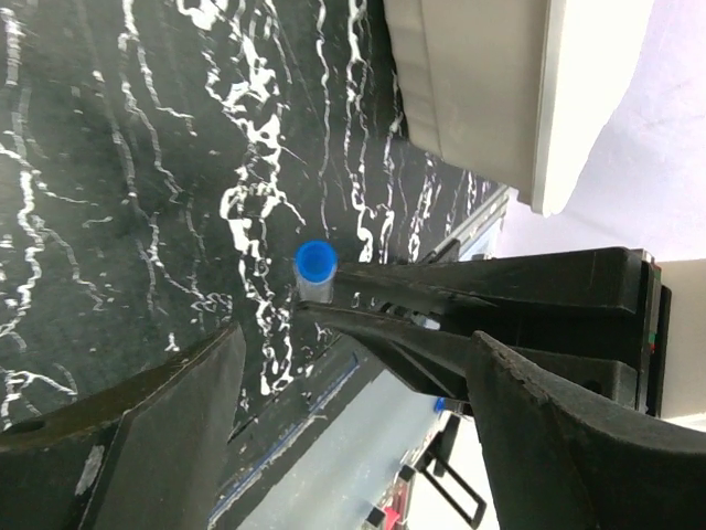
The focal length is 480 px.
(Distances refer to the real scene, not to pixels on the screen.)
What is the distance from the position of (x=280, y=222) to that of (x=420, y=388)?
7.10 inches

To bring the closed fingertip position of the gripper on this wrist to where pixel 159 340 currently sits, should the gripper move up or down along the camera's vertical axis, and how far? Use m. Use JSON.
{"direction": "down", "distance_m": 0.028}

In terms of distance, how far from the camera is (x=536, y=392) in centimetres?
8.7

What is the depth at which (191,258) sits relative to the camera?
29.6cm

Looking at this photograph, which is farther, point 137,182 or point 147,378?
point 137,182

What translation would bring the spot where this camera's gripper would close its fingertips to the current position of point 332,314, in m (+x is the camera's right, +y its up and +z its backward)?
(-0.007, 0.000, -0.039)

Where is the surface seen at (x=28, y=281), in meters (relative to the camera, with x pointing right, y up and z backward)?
(-0.150, -0.007, -0.220)

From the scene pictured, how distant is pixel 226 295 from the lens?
13.15 inches

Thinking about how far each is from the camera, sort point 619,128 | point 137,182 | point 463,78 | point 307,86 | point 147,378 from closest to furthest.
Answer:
point 147,378, point 137,182, point 307,86, point 463,78, point 619,128

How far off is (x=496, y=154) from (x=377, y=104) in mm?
107

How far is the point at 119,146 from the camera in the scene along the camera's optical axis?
233 millimetres

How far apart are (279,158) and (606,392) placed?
0.25m

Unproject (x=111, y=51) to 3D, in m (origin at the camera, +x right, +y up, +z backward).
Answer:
(-0.108, 0.096, -0.214)

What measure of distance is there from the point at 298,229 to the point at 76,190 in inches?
6.90

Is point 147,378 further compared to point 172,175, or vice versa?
point 172,175

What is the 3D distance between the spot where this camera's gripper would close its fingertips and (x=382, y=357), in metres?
0.07

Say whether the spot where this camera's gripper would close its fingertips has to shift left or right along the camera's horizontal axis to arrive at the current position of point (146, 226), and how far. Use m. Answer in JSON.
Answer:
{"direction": "left", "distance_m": 0.112}

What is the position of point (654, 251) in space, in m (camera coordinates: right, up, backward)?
(0.460, 0.021, -0.717)

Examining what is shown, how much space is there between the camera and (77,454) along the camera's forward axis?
0.06 meters

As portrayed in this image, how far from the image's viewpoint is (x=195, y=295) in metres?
0.31

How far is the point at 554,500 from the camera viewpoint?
75 mm

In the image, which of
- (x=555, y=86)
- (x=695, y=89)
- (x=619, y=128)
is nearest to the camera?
(x=555, y=86)

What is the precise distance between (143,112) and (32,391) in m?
0.15

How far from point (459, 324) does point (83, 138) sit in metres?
0.19

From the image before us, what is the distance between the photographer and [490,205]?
774 millimetres

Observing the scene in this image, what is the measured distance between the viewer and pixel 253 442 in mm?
436

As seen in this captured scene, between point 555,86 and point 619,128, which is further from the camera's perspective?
point 619,128
